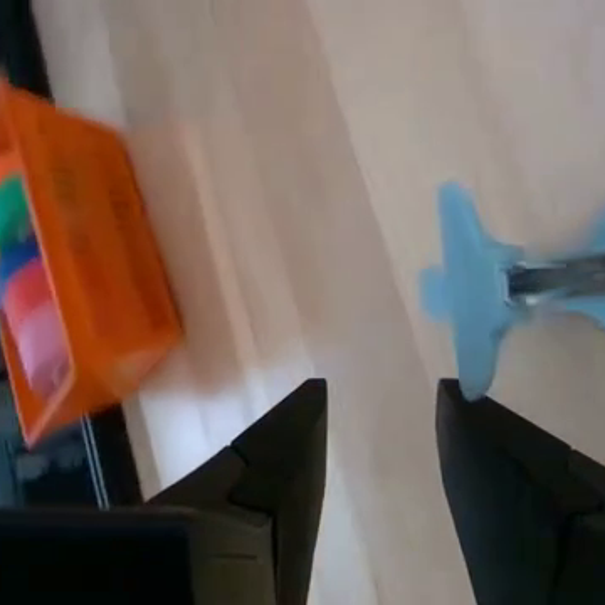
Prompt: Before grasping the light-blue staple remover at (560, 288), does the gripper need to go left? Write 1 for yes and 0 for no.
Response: 0

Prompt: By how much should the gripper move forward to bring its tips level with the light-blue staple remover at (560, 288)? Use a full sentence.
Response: To be level with the light-blue staple remover at (560, 288), the gripper must still advance 0.5in.

